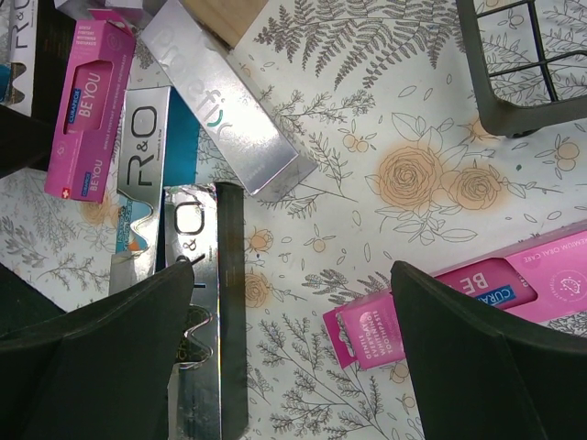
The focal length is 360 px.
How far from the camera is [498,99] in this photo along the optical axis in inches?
6.19

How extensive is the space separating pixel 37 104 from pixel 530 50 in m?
0.40

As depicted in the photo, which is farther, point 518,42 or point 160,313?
point 518,42

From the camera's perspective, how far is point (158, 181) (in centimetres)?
26.7

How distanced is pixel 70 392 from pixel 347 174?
0.696ft

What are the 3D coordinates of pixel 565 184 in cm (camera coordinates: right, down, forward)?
(15.6, -2.3, 20.4)

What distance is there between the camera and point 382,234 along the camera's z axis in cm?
24.3

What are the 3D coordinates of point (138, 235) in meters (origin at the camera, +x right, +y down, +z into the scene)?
(-0.118, 0.008, 0.273)

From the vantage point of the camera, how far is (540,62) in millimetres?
188

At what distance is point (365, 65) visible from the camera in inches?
9.87

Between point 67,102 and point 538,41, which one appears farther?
point 67,102

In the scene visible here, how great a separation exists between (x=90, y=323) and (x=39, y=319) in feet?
1.24

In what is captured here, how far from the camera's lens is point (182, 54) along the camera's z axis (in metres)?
0.26

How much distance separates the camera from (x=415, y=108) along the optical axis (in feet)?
0.78

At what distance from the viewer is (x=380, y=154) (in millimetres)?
245

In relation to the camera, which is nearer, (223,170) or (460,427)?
(460,427)

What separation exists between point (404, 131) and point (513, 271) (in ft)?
0.36

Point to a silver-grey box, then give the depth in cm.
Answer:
[230,110], 24.6 cm
